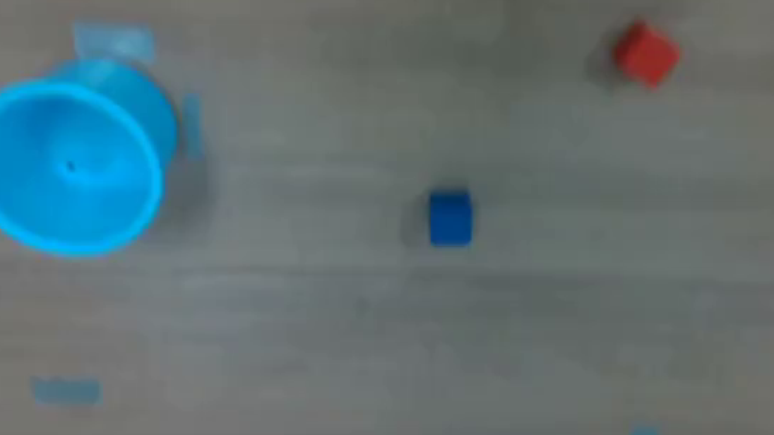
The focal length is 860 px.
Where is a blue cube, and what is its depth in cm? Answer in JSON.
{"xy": [449, 206], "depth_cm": 52.3}
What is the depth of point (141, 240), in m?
0.55
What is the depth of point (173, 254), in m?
0.55
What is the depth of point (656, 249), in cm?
56.0
